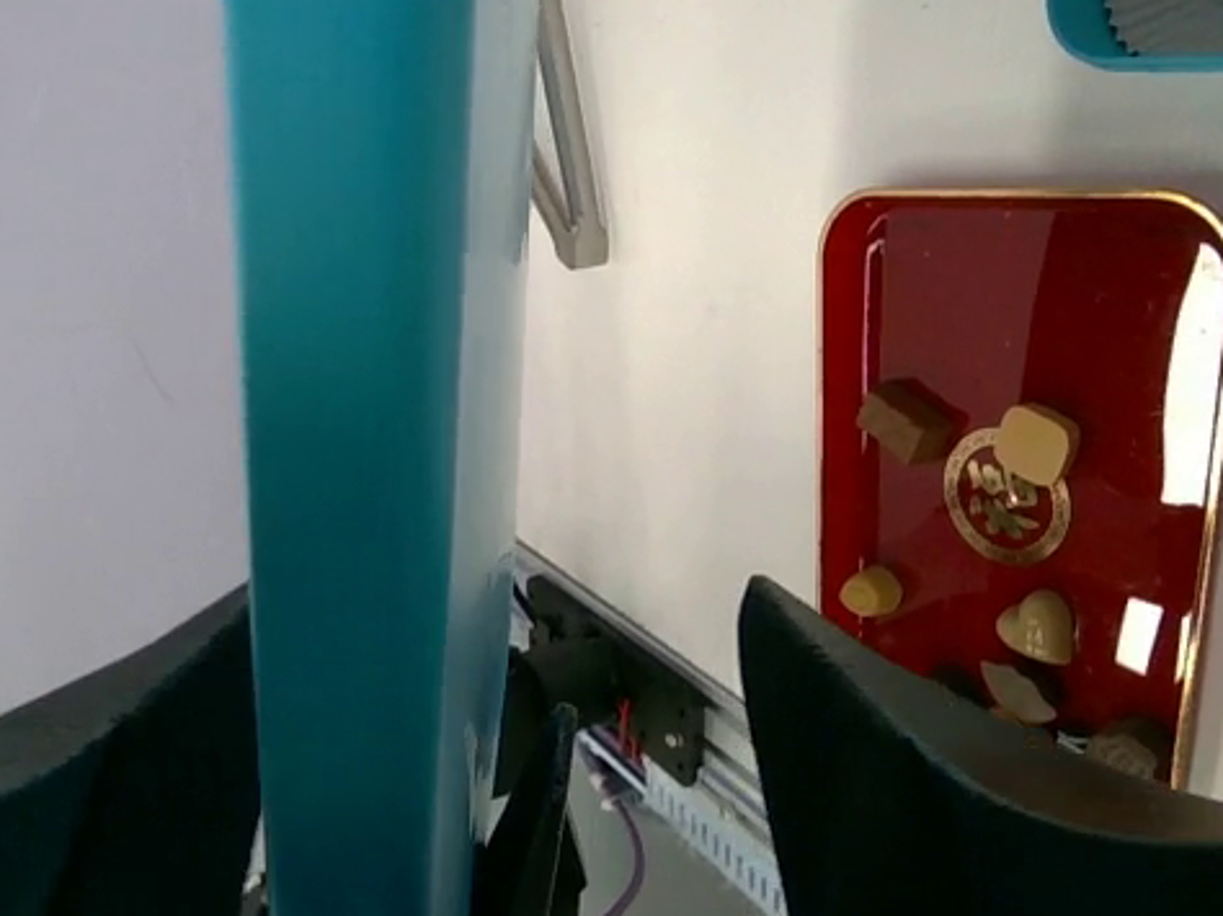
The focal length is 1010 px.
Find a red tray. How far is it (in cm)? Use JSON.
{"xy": [1082, 305], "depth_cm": 35.0}
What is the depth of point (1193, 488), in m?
0.331
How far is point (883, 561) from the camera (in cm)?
45.8
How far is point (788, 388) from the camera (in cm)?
49.1
